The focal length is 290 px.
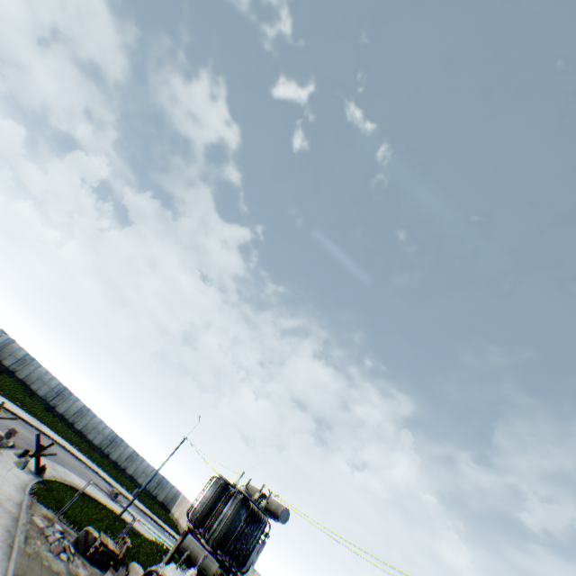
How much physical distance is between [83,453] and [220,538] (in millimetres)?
32384

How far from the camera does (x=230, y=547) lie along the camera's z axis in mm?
14422

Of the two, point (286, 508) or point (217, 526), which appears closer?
point (217, 526)

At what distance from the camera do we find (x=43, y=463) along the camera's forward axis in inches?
849

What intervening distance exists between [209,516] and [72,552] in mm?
6565

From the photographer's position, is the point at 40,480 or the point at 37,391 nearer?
the point at 40,480

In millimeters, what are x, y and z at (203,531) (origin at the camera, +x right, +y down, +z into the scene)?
(-4753, 13750, 16266)

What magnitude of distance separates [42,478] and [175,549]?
1063cm

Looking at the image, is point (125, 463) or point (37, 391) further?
point (125, 463)

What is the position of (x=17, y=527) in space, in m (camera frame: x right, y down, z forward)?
(-11.54, 10.23, 12.29)

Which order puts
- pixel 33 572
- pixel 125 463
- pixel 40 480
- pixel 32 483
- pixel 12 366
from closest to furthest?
pixel 33 572
pixel 32 483
pixel 40 480
pixel 12 366
pixel 125 463

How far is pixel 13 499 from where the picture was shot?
45.7 ft

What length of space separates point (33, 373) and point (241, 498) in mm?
43068

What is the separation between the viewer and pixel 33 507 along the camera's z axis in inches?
585

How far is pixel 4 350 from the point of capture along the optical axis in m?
40.4

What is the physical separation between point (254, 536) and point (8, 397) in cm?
3082

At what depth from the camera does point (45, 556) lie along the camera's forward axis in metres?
12.1

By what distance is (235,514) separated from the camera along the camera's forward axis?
608 inches

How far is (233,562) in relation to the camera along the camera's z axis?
14.9 meters

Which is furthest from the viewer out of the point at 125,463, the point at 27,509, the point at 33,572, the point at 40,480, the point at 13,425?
the point at 125,463

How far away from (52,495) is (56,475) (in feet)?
15.6

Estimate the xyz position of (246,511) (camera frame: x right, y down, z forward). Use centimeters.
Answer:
(-229, 1225, 1577)

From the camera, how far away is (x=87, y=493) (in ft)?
78.5
